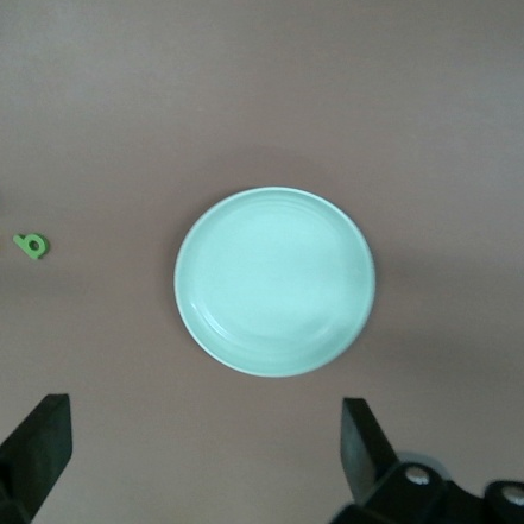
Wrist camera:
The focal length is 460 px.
The blue plate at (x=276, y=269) is at a depth of 48 cm.
With respect to the gripper tips, the lateral displacement of the blue plate is 5 cm right.
